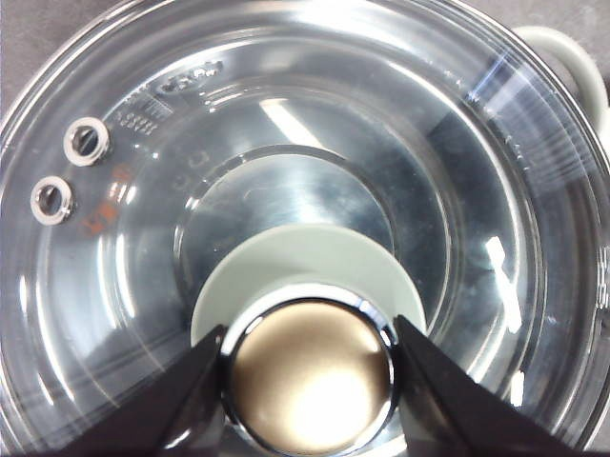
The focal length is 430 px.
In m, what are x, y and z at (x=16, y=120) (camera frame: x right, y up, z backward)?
(-0.104, 0.037, -0.150)

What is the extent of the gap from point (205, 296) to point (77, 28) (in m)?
0.246

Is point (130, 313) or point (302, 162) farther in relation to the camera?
point (302, 162)

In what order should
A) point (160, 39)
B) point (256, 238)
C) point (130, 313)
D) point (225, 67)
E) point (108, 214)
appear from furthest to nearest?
point (130, 313) → point (108, 214) → point (225, 67) → point (160, 39) → point (256, 238)

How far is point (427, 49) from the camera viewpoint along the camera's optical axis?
0.164 metres

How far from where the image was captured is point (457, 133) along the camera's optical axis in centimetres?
20.3

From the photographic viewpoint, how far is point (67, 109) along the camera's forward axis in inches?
6.18

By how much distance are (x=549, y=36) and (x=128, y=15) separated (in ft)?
0.536

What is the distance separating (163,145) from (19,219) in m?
0.070

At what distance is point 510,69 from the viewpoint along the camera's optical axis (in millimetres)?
161

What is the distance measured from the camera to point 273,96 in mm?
225

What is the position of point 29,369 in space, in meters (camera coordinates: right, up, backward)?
(-0.114, -0.056, -0.171)

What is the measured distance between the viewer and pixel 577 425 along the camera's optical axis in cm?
17.1

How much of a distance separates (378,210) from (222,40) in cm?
13.9

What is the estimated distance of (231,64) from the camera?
0.590 ft

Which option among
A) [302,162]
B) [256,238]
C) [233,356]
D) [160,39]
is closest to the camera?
[233,356]

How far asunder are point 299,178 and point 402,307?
15.5 cm

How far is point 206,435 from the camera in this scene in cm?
10.0

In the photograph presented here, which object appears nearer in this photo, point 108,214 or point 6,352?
point 6,352

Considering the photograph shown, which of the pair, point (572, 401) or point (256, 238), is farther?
point (572, 401)

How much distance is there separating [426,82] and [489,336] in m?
0.131

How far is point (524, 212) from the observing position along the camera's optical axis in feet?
0.642

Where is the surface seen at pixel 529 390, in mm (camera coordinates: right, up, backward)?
(92, -71, -190)
